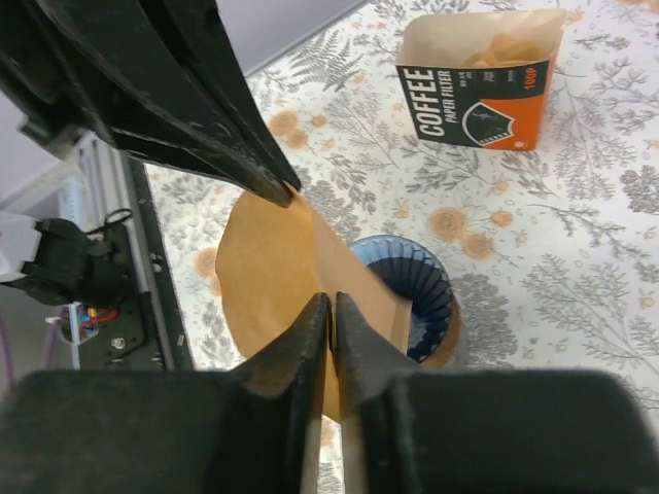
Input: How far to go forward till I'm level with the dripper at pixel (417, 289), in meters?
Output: approx. 0.090 meters
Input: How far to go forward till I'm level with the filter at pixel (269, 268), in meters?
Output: approx. 0.029 meters
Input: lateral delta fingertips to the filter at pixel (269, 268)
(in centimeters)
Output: left by 2.7 centimeters
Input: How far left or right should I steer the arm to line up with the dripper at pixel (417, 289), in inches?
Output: right by 2.5 inches
